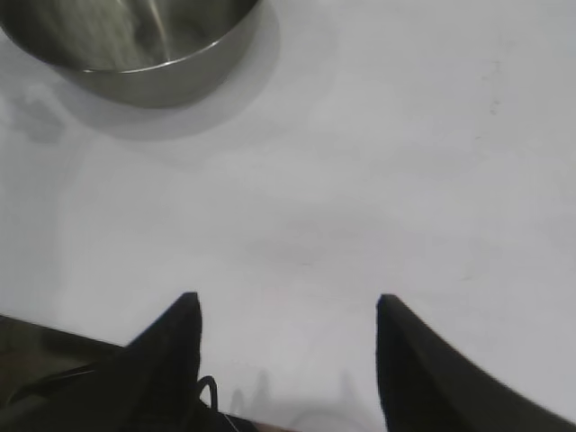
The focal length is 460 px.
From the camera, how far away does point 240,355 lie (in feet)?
0.927

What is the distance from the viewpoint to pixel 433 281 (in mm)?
299

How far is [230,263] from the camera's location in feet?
1.010

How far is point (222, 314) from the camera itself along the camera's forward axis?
29.4cm

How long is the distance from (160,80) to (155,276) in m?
0.130

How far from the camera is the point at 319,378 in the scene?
27.6cm

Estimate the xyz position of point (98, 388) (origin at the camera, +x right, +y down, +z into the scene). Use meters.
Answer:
(-0.032, 0.030, 0.077)

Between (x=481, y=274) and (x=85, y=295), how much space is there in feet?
0.839

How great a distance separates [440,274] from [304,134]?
14.1 centimetres

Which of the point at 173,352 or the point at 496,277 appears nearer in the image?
the point at 173,352

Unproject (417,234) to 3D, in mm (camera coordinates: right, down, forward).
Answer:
(85, 19, 313)

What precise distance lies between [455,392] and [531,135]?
0.318m

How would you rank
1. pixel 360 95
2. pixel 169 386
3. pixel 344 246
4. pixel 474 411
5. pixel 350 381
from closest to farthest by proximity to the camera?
pixel 474 411 → pixel 169 386 → pixel 350 381 → pixel 344 246 → pixel 360 95

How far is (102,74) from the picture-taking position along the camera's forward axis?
290mm

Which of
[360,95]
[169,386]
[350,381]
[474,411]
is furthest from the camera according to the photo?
[360,95]

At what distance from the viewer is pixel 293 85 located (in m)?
0.371

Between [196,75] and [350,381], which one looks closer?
[350,381]

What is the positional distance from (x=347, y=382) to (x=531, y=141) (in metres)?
0.219

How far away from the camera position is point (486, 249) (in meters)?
0.307

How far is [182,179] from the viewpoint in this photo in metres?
0.336

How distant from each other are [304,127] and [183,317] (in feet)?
0.871

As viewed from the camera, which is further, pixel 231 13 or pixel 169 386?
pixel 231 13

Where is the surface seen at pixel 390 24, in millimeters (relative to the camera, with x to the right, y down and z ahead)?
(84, -155, 396)
